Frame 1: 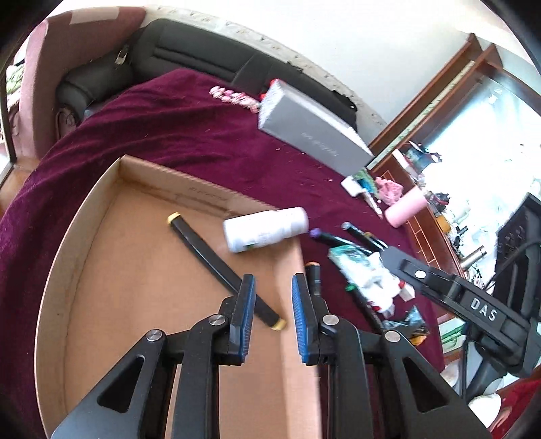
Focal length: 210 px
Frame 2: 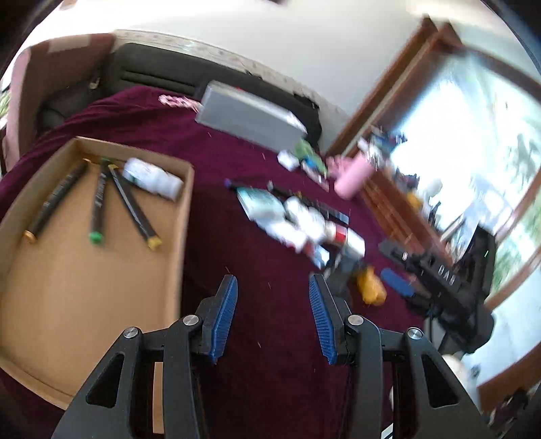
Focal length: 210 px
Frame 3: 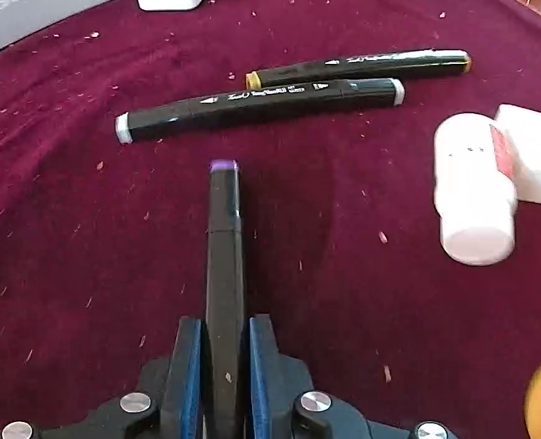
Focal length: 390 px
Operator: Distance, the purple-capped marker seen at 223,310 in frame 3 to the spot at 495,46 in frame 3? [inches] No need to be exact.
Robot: 11
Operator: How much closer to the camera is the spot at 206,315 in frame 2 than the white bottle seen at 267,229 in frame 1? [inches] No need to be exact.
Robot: 4
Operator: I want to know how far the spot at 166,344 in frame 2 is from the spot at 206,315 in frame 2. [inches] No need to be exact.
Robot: 1
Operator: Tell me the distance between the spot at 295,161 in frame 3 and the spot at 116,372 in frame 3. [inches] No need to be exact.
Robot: 5
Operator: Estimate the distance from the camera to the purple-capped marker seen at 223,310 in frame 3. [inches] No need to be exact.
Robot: 5
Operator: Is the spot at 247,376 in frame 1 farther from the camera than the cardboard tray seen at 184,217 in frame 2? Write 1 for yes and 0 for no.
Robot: 0
